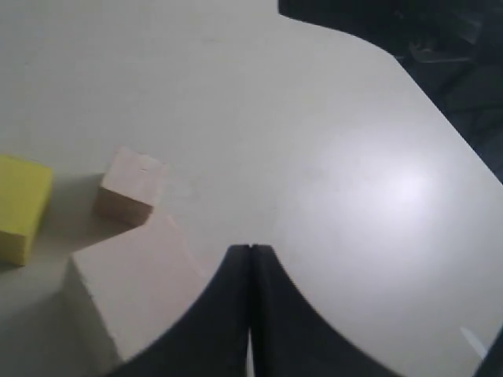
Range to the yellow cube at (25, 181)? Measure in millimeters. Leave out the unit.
294
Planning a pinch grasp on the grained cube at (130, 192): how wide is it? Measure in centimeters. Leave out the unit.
5.1
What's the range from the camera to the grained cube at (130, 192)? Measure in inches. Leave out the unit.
13.4
